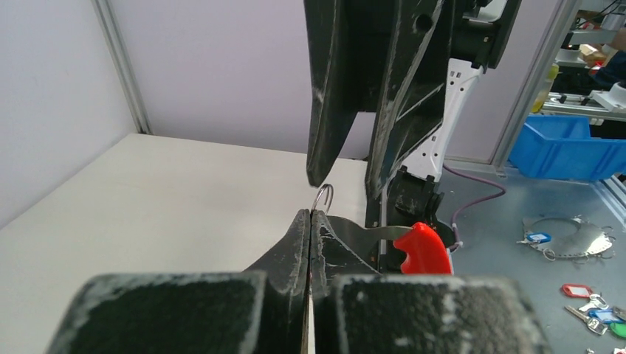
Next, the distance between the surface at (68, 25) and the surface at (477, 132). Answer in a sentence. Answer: The segment joining the surface at (68, 25) and the surface at (477, 132) has a length of 0.997 m.
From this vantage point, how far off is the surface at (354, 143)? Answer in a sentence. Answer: The distance from the camera to the surface at (354, 143) comes out to 0.895 m.
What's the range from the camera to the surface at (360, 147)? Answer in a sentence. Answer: Measured from the camera, the surface at (360, 147) is 0.899 m away.
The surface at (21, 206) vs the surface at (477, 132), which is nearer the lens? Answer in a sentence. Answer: In this photo, of the surface at (21, 206) and the surface at (477, 132), the one closer to the camera is the surface at (21, 206).
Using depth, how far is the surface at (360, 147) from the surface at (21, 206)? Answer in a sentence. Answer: Going straight from the surface at (360, 147) to the surface at (21, 206) covers 0.794 m.
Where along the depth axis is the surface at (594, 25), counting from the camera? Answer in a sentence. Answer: The depth of the surface at (594, 25) is 1.560 m.
